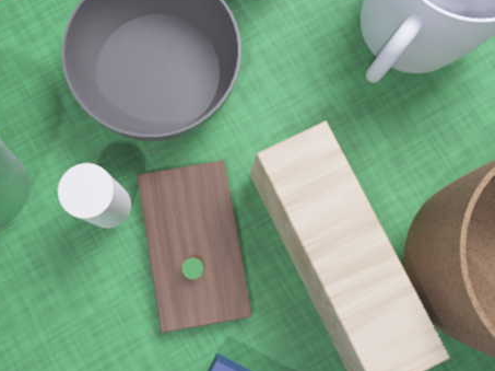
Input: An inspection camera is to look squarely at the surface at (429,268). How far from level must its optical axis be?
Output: 2 deg
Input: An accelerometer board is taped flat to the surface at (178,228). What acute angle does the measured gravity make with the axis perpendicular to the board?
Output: 0 deg
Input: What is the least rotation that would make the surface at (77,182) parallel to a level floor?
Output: 0 deg
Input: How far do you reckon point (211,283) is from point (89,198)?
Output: 0.10 m
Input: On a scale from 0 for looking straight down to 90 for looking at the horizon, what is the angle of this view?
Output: 10 deg
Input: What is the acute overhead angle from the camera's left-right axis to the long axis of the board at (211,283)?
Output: 80 deg
